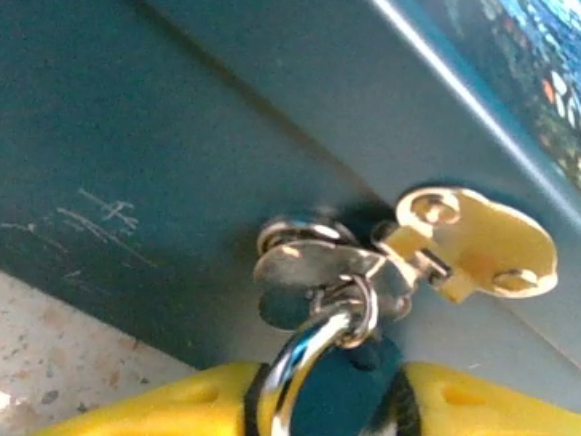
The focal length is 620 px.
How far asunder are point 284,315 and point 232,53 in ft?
0.122

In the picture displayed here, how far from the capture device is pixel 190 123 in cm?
6.2

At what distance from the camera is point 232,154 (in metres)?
0.064

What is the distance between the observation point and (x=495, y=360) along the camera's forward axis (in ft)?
0.301

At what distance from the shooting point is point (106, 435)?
7.3cm

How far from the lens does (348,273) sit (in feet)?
0.232

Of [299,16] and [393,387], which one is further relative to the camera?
[393,387]

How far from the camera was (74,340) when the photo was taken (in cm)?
9.9

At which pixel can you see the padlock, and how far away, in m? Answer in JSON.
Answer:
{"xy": [345, 400], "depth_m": 0.081}

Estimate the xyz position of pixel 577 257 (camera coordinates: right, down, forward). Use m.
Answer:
(0.031, 0.004, 0.066)

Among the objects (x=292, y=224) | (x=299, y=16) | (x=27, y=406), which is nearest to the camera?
(x=299, y=16)

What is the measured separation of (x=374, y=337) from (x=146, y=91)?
0.145ft

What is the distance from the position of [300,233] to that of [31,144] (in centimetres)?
3.1

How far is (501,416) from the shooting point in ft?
0.240

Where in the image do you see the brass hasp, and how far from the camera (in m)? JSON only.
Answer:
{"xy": [473, 249], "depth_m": 0.065}

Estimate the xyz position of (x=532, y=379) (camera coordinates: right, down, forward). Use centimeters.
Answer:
(3.7, 2.5, 9.5)

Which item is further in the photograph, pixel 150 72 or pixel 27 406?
pixel 27 406

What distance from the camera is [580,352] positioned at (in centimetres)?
8.3
